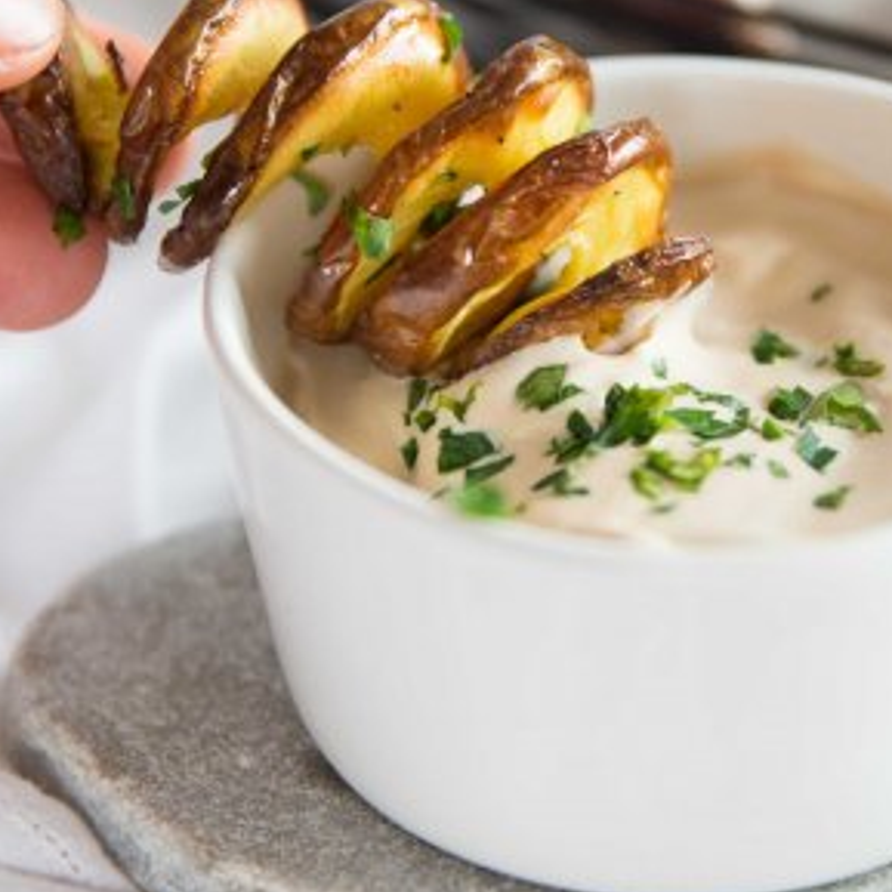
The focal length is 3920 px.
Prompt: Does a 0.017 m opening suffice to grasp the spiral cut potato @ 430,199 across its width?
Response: No.

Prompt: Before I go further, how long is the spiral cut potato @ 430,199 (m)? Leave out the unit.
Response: 0.068

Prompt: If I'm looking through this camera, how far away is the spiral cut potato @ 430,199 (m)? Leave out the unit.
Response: 0.366

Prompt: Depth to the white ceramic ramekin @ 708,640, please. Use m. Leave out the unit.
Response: 0.338

